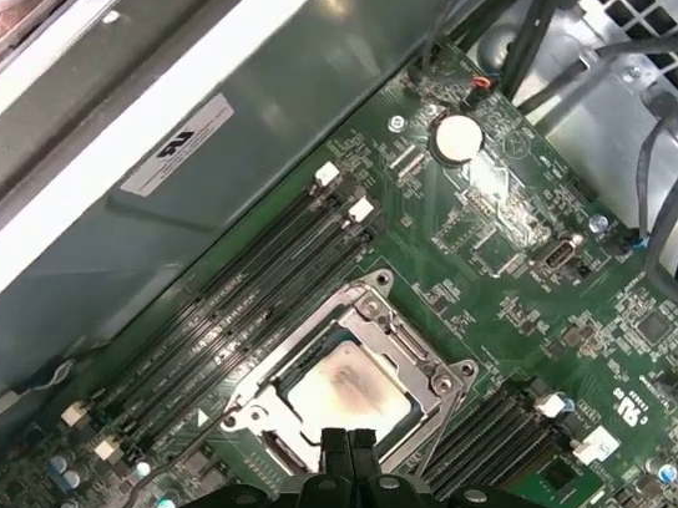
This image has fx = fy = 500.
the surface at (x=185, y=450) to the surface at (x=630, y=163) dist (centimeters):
24.7
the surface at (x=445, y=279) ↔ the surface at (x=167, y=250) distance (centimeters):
12.0
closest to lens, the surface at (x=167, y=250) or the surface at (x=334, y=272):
surface at (x=167, y=250)
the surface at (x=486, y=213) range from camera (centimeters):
22.4
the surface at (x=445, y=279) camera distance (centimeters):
22.4
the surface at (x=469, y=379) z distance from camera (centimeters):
22.2
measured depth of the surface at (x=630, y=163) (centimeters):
24.0
